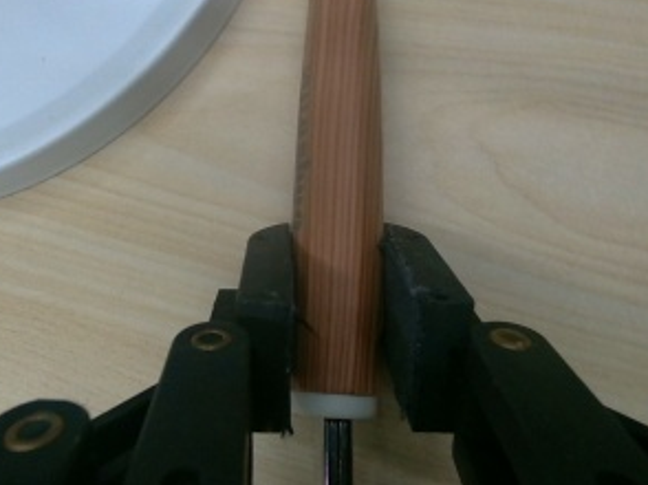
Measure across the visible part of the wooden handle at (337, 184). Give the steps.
Actual size ≈ 1.6 cm
Endpoints: (296, 184), (382, 184)
Apparent size = 382 - 296 = 86 px
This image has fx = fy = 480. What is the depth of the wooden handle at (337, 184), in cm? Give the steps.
Distance = focal length × actual size / apparent size = 480 × 1.6 / 86 = 8.9 cm
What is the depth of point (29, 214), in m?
0.130
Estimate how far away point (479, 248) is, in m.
0.111
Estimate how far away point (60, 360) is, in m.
0.120
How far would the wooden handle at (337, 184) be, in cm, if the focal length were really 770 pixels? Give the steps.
Distance = focal length × actual size / apparent size = 770 × 1.6 / 86 = 14.3 cm
